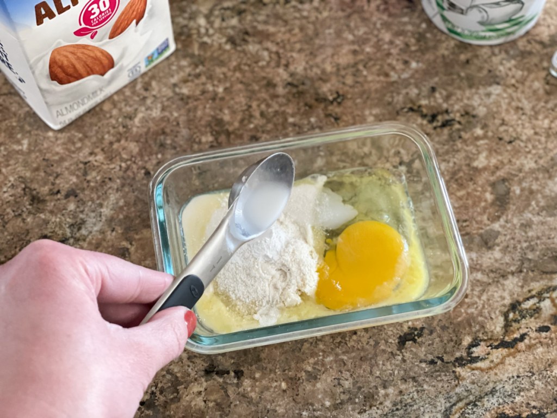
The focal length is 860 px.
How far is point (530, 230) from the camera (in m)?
0.488
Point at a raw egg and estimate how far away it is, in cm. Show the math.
Position in the image: (362, 266)
Edge pixels: (323, 304), (397, 232)
Apparent size = √((397 − 323)² + (304 − 232)²) = 103 px
Physical size ≈ 5.6 cm
Depth = focal length × physical size / apparent size = 860 × 5.6 / 103 = 46.8 cm
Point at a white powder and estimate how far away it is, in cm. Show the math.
Position in the image: (280, 254)
Edge pixels: (236, 309), (332, 192)
Apparent size = √((332 − 236)² + (309 − 192)²) = 151 px
Physical size ≈ 8.0 cm
Depth = focal length × physical size / apparent size = 860 × 8.0 / 151 = 45.6 cm
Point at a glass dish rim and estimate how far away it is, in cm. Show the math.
Position in the image: (336, 320)
Edge pixels: (152, 222), (461, 242)
Apparent size = √((461 − 152)² + (242 − 222)²) = 310 px
Physical size ≈ 16.4 cm
Depth = focal length × physical size / apparent size = 860 × 16.4 / 310 = 45.5 cm
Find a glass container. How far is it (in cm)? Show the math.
Position in the image: (308, 163)
Edge pixels: (152, 216), (455, 223)
Apparent size = √((455 − 152)² + (223 − 216)²) = 303 px
Physical size ≈ 16.6 cm
Depth = focal length × physical size / apparent size = 860 × 16.6 / 303 = 47.1 cm
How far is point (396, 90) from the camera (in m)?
0.528
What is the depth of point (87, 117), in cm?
50.8
